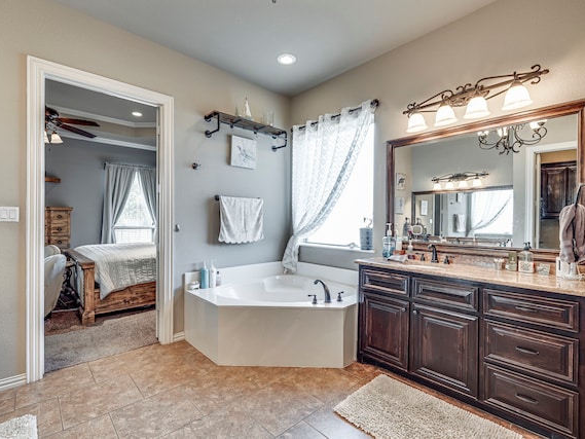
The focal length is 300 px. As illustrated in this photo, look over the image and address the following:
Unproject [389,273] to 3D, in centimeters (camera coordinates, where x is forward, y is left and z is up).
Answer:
(232, -75, -42)

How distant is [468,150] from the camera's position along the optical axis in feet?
7.80

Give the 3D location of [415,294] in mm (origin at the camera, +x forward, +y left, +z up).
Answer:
(2160, -894, -543)

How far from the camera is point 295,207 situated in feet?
12.2

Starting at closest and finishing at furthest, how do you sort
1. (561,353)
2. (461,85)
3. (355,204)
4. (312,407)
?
(561,353)
(312,407)
(461,85)
(355,204)

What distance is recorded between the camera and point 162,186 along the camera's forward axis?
9.17ft

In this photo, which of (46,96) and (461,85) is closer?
(461,85)

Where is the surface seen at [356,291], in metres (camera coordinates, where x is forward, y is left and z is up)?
(2.94, -0.63, -0.71)

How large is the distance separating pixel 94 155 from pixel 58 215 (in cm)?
130

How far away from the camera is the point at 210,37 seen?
2.63 m

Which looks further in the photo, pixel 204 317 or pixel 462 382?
pixel 204 317

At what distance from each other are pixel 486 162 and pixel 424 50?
113cm

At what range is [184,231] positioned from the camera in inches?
116

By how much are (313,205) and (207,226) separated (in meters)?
1.21

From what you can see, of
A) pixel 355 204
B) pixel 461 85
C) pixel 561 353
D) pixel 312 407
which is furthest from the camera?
pixel 355 204

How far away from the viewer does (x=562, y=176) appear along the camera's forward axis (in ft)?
6.40

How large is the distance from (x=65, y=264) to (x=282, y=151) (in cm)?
280

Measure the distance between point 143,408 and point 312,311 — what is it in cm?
130

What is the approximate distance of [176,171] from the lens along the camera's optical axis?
2.86 meters

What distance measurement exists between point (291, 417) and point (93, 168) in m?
5.83

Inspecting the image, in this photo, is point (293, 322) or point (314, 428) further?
point (293, 322)

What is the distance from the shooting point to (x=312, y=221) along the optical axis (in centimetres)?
347

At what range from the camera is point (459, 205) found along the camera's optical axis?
2442 mm
